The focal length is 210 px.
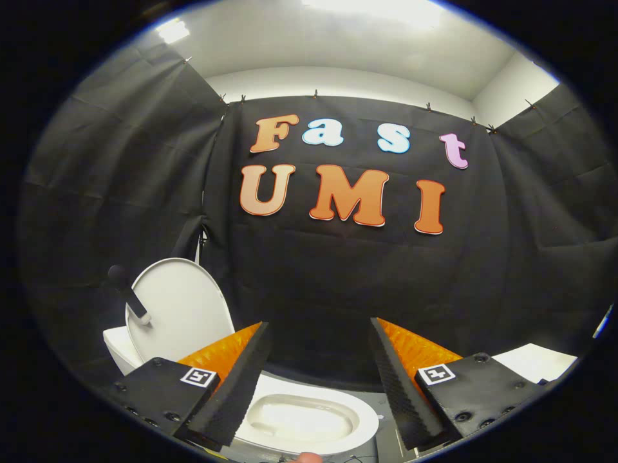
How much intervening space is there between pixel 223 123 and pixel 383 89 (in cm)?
143.0

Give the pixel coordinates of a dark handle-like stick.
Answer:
(128, 293)

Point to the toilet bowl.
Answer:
(306, 420)

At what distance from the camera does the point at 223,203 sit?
4.311ft

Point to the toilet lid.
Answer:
(180, 309)

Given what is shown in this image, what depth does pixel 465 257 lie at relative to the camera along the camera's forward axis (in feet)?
3.050

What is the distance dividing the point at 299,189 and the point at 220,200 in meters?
0.553

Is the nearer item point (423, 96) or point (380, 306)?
point (380, 306)

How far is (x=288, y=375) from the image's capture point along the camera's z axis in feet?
3.813

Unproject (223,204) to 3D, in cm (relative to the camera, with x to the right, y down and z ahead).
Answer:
(-57.1, -21.1, 131.3)

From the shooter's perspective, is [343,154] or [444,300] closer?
[444,300]

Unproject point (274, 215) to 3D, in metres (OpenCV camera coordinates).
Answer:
(-0.196, -0.108, 1.187)

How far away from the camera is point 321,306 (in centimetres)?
109.7

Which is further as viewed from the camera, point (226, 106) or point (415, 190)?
point (226, 106)

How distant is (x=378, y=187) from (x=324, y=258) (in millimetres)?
526

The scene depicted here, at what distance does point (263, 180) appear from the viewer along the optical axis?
1.232 metres

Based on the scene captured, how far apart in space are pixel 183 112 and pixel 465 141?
76.08 inches

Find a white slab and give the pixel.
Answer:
(537, 361)

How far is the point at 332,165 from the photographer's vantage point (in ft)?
3.724

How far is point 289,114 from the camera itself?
4.230ft

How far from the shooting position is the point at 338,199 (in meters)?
1.103
